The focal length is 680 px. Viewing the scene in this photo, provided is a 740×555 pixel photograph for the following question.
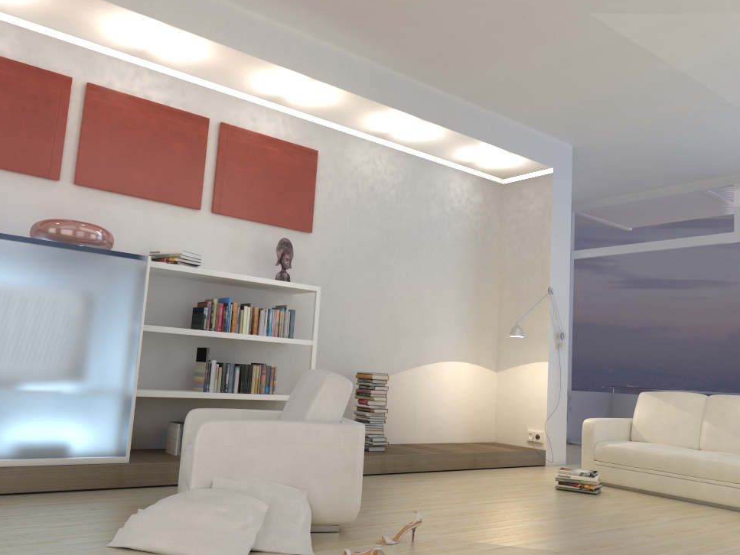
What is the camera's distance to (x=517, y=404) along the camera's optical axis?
296 inches

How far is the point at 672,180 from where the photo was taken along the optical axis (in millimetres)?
8873

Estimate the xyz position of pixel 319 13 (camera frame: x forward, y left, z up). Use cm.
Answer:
(525, 39, 205)

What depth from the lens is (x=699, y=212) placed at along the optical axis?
33.0 feet

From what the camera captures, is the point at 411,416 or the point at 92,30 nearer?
the point at 92,30

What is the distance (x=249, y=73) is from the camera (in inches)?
220

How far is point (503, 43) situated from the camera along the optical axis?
5.55 meters

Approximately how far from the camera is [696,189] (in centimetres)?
891

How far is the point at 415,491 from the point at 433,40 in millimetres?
3581

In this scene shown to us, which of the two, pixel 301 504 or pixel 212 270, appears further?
pixel 212 270

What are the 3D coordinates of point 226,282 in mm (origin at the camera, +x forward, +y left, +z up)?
(5564, 1182, -41)

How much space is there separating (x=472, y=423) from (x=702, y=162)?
13.7ft

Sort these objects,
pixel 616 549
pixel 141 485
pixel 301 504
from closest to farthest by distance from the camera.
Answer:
1. pixel 301 504
2. pixel 616 549
3. pixel 141 485

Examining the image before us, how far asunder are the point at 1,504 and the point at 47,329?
1051 mm

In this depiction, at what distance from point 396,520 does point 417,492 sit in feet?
3.41

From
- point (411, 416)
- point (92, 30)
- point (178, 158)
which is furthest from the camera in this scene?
point (411, 416)

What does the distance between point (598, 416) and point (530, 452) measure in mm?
3943

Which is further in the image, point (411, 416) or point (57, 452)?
point (411, 416)

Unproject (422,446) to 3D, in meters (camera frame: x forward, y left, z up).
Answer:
(6.70, -0.52, -1.67)

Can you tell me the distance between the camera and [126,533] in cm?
311

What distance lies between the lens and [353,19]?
5307 millimetres

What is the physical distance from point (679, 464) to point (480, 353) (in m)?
2.60

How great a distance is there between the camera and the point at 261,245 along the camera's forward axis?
6006 mm
